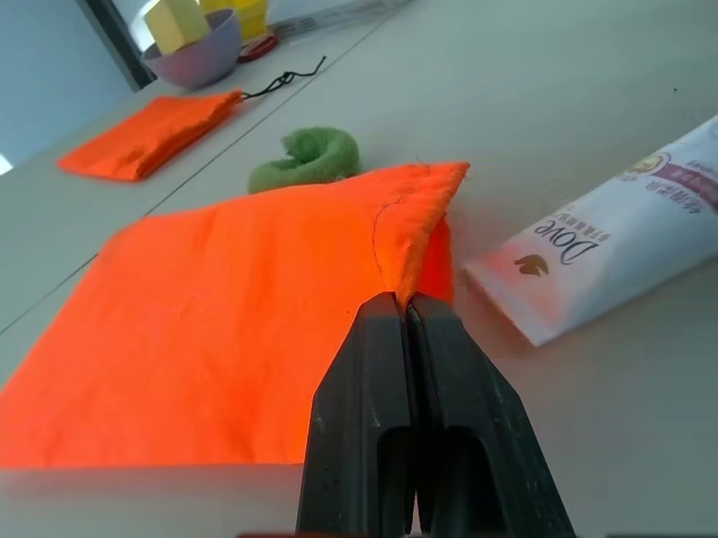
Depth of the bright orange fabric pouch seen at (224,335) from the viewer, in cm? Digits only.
16.7

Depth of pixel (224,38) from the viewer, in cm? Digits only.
53.0

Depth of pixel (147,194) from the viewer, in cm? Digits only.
35.3

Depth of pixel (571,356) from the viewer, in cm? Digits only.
13.5

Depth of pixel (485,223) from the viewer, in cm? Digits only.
19.3

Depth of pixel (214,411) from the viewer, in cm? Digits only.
14.9

